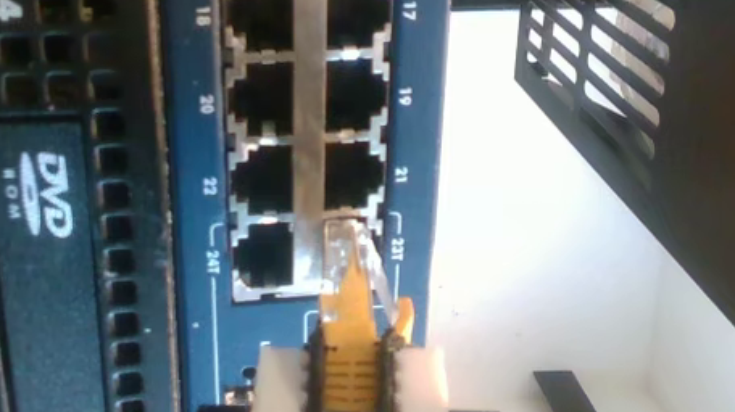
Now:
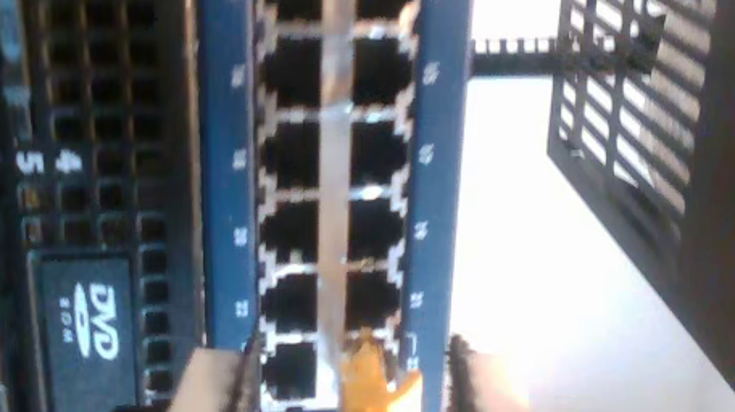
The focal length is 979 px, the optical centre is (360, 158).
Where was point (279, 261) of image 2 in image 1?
[250, 132]
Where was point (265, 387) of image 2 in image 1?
[237, 272]
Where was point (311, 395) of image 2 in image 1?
[288, 281]
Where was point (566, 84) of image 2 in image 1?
[534, 7]
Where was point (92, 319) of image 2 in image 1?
[42, 192]
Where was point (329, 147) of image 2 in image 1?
[303, 1]
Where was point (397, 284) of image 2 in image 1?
[380, 157]
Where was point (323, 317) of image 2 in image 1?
[299, 195]
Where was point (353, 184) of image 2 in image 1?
[331, 44]
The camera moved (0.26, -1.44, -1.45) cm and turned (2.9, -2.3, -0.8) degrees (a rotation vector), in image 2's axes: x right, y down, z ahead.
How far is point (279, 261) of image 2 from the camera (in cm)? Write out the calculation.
In image 1: (250, 132)
Lens distortion: small
Without the rotation = (250, 132) rotated by (-2.9, 2.3, 0.8) degrees = (290, 180)
Shift in y = 180 - 261 = -81 px
Pixels from centre = 180 - 158 = 22 px
Depth = (focal length · move down - pixels from centre · move ahead) / shift = (979 · (-1.44) - 22 · (-1.45)) / (-81) = (-1409.76 - (-31.9)) / (-81) = -1377.86 / (-81) = 17.0 cm
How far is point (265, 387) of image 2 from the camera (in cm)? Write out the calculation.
In image 1: (237, 272)
Lens distortion: small
Without the rotation = (237, 272) rotated by (-2.9, 2.3, 0.8) degrees = (274, 321)
Shift in y = 321 - 387 = -66 px
Pixels from centre = 321 - 158 = 163 px
Depth = (focal length · move down - pixels from centre · move ahead) / shift = (979 · (-1.44) - 163 · (-1.45)) / (-66) = (-1409.76 - (-236.35)) / (-66) = -1173.41 / (-66) = 17.8 cm
